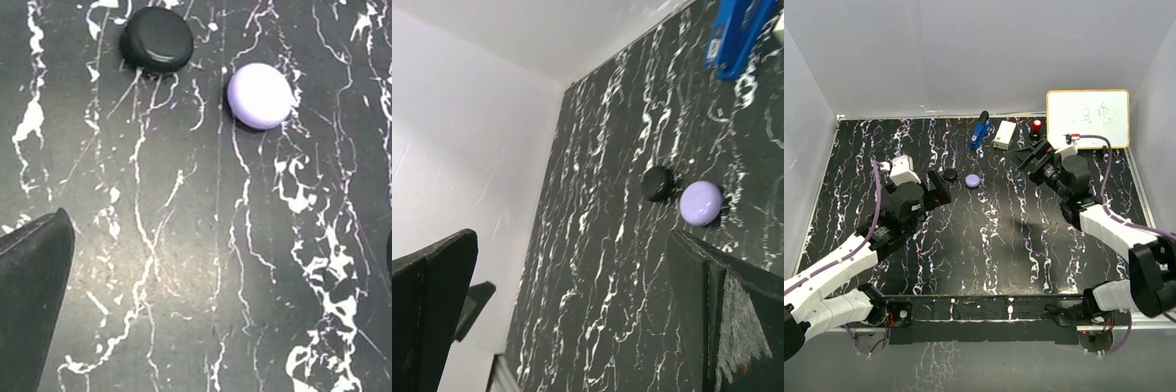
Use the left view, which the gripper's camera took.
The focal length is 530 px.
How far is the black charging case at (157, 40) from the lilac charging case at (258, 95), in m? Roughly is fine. Close to 0.08 m.
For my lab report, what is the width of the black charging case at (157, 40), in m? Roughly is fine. I'd put it at 0.05 m.
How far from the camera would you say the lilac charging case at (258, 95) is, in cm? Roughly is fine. Maybe 38 cm.
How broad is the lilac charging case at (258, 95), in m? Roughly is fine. I'd say 0.05 m.
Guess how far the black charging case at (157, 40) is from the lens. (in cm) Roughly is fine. Approximately 36 cm.
